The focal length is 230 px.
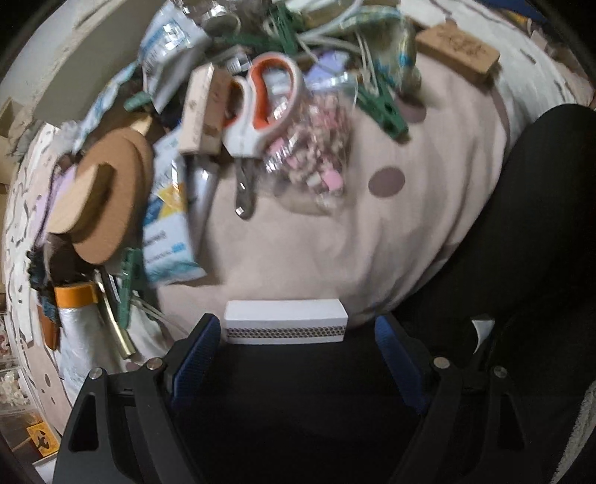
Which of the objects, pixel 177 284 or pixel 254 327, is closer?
pixel 254 327

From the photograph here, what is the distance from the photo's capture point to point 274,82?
106mm

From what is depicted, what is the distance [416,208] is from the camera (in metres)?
0.11

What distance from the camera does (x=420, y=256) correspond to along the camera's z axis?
4.88 inches

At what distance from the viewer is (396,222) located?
116 mm

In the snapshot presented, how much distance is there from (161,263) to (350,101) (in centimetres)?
14.4

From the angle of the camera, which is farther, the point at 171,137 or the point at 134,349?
the point at 134,349

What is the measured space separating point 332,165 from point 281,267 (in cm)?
6.1

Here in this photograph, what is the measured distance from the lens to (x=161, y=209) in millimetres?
116

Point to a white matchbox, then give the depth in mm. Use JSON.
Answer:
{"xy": [286, 320], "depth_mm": 106}

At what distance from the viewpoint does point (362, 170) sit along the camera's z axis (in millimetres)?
114

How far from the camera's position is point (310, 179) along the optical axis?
11.4 centimetres

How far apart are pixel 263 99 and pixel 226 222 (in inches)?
2.92

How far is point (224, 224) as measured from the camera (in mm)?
128

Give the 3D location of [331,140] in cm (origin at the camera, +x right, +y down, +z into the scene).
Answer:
(1.8, -5.8, 10.4)

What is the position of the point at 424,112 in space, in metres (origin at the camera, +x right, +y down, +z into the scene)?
(0.080, -0.089, 0.105)
